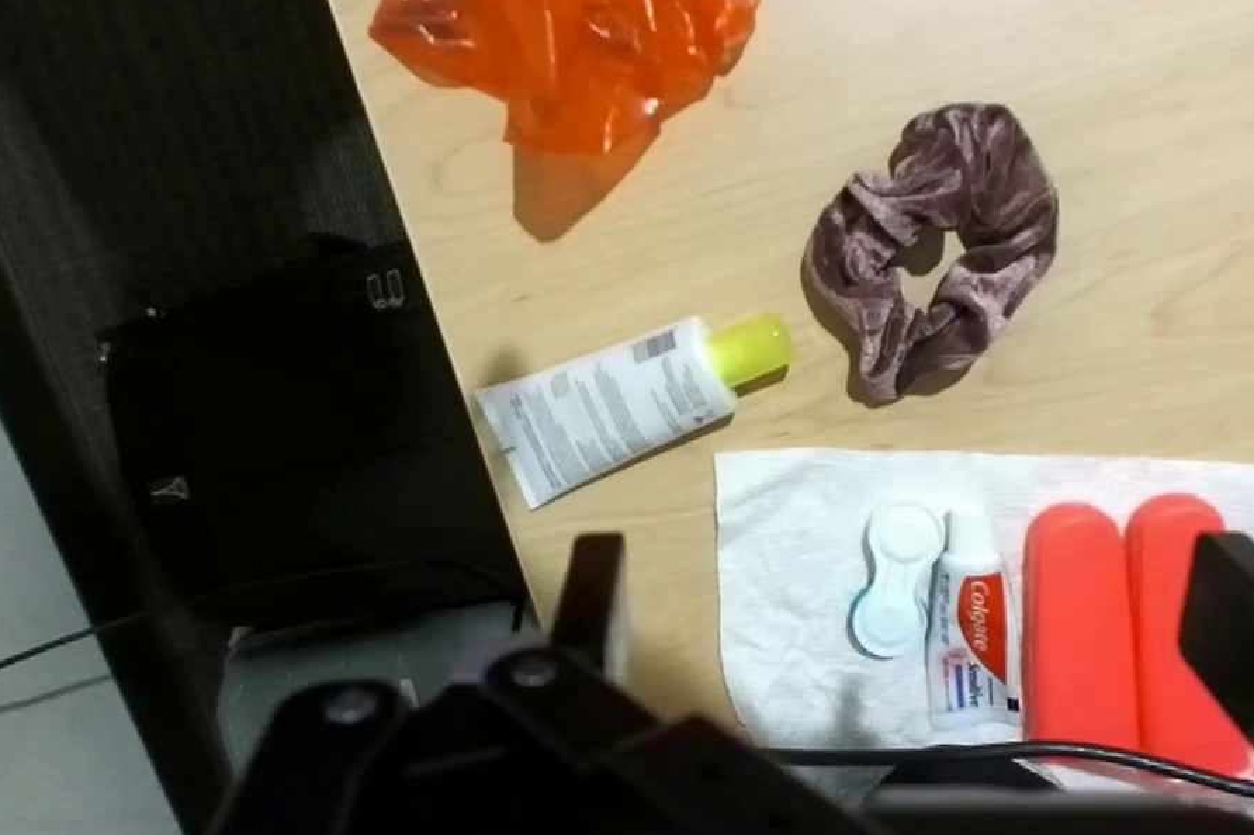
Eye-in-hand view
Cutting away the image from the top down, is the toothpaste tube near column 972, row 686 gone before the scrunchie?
No
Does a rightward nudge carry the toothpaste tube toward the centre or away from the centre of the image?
Away from the centre
